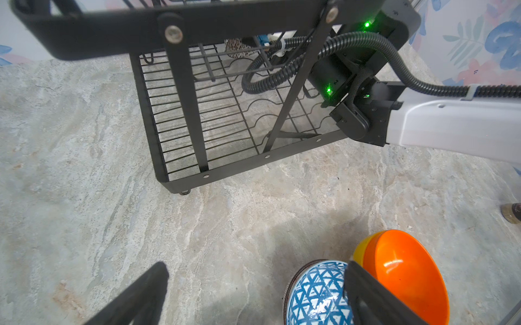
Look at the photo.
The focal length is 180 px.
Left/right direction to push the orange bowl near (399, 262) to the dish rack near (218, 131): left.
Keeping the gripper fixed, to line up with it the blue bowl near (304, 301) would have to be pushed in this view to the left.
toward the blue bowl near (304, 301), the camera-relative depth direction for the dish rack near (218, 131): closer
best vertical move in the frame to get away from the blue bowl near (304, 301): up
